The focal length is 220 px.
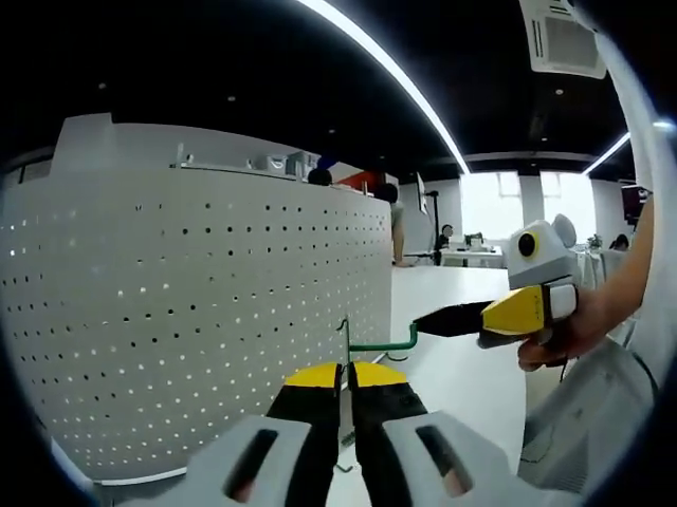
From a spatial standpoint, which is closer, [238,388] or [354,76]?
[238,388]

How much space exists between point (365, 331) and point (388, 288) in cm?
12.1

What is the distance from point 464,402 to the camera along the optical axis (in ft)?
0.968

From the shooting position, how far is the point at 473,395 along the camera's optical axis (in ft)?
1.013

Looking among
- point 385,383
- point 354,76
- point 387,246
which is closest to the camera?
point 385,383

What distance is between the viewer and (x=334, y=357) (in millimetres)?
369

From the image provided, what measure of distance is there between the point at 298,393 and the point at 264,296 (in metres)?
0.201

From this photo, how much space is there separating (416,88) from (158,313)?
2.606 metres

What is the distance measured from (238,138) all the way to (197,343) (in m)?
3.160

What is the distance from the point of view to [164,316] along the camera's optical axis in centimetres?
16.4

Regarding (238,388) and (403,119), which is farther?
(403,119)

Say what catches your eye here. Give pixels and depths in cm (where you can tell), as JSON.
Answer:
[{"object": "thin green wire hook", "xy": [372, 346]}, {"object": "white perforated mounting plate", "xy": [212, 317], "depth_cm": 20.7}, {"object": "white tabletop", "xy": [456, 371], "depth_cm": 40.1}]

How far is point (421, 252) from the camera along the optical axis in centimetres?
218.3

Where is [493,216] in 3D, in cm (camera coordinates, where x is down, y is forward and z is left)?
(-103.6, 451.5, -373.5)

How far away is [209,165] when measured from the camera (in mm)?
1855

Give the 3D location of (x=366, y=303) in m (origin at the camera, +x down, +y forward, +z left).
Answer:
(0.091, 0.438, -0.050)

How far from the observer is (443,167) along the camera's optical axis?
15.903ft

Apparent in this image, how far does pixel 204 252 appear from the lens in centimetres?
20.0
